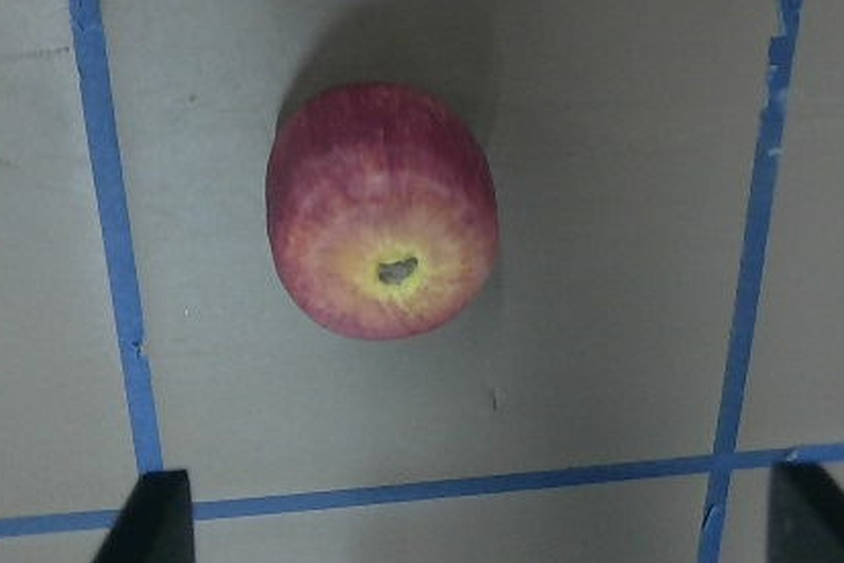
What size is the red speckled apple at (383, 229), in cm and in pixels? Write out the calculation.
True span ~ 7.4 cm
Endpoints: (383, 84), (383, 337)
Apparent span = 337 - 84 = 253 px
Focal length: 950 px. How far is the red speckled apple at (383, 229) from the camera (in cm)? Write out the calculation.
Distance from the camera = focal length * true span / apparent span = 950 * 7.4 / 253 = 27.8 cm
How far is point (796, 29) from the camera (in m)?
0.312
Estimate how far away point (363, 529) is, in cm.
37.5
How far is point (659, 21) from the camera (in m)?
0.305
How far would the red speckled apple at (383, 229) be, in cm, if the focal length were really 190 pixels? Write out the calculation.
Distance from the camera = focal length * true span / apparent span = 190 * 7.4 / 253 = 5.6 cm
